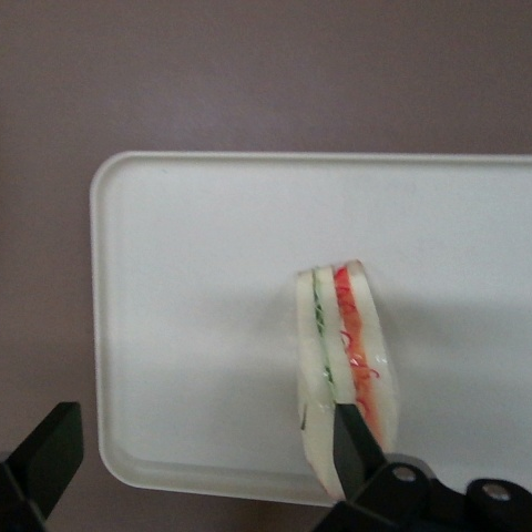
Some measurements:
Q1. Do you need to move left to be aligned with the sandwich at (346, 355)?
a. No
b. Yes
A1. a

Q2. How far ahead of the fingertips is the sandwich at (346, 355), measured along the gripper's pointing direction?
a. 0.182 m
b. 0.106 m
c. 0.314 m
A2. b

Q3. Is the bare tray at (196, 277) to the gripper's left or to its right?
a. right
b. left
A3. b

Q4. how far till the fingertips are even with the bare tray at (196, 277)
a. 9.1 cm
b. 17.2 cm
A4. b

